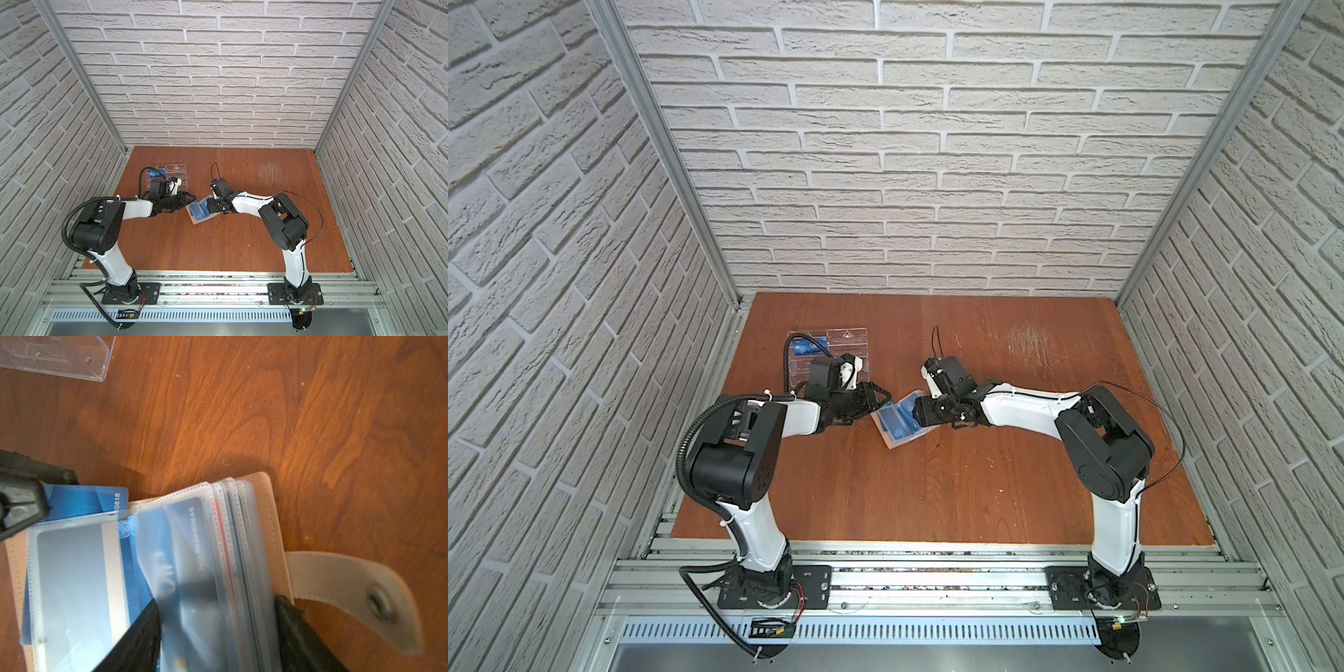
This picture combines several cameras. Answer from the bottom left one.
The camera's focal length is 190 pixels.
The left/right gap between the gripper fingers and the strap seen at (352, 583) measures 6.0 cm right.
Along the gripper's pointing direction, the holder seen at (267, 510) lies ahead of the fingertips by 2.1 cm.
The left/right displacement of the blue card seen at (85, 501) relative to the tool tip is 7.4 cm left.
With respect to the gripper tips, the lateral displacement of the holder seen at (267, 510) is 2.3 cm right.
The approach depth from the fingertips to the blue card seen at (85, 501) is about 2.9 cm.
